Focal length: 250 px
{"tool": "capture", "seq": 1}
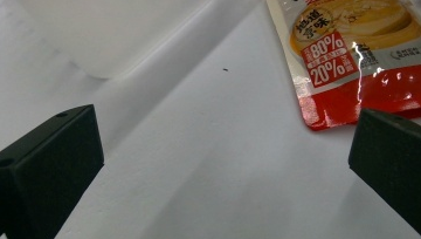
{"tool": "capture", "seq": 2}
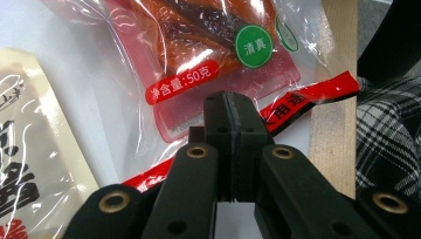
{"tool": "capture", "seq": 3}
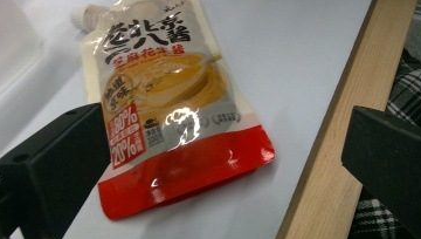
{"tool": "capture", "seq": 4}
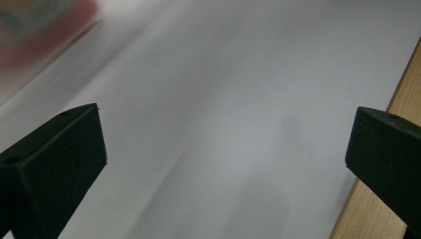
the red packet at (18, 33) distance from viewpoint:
14.5cm.
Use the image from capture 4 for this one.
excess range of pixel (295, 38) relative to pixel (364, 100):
2.7cm.
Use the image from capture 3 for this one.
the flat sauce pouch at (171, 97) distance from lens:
13.6cm.
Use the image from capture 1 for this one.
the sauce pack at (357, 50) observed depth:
13.7cm.
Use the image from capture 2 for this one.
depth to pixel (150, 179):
9.0cm.
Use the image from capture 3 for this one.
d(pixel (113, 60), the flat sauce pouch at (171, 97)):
5.2cm.
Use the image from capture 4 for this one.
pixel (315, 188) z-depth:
12.2cm.
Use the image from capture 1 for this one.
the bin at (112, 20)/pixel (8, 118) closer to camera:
The bin at (112, 20).
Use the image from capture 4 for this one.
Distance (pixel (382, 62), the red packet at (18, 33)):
21.9cm.
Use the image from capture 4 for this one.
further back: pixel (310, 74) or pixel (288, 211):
Pixel (310, 74).
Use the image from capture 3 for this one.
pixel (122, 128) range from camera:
13.5cm.
